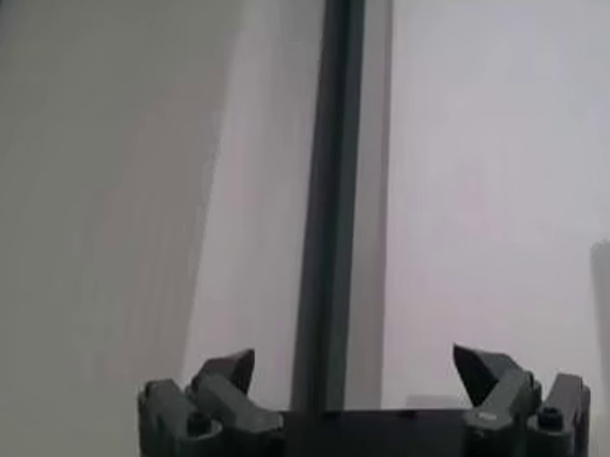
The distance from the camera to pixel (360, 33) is 122.8 cm.
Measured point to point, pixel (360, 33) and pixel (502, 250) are 59.9 cm apart.
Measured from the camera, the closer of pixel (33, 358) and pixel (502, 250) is pixel (502, 250).
